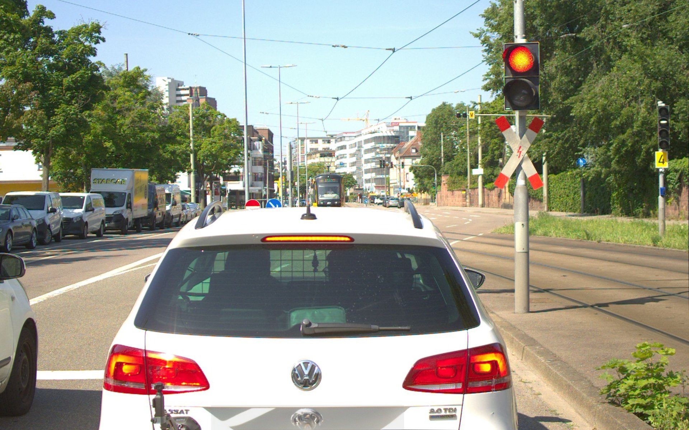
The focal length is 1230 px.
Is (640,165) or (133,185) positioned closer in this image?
(640,165)

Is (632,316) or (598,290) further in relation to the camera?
(598,290)

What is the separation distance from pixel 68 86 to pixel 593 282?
135 feet

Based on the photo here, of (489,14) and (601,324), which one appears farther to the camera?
(489,14)

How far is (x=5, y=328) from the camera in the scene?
25.2 ft

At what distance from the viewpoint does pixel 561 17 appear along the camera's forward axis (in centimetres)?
5609

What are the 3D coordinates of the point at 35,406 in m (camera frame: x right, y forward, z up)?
(-2.10, 8.42, -1.34)

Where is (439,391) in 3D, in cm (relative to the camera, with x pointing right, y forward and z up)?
(36, 449, -66)

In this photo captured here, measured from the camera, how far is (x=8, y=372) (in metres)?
7.76

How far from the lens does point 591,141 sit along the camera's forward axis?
195ft

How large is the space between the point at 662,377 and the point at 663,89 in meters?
45.7

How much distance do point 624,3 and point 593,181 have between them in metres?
15.2

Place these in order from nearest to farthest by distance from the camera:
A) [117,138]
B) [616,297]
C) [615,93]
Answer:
[616,297]
[615,93]
[117,138]

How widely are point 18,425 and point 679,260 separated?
18134 mm

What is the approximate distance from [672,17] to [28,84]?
31150mm

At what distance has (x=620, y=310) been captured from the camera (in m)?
14.3

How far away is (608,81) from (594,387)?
46288mm

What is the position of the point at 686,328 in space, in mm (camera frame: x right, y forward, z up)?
(3421, 12223, -1166)

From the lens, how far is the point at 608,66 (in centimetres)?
5600

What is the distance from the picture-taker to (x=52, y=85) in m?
55.9

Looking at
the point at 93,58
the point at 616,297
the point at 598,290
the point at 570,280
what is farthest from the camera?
the point at 93,58

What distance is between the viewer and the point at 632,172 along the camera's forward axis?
54.9 meters

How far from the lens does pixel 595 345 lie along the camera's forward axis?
10.9 metres
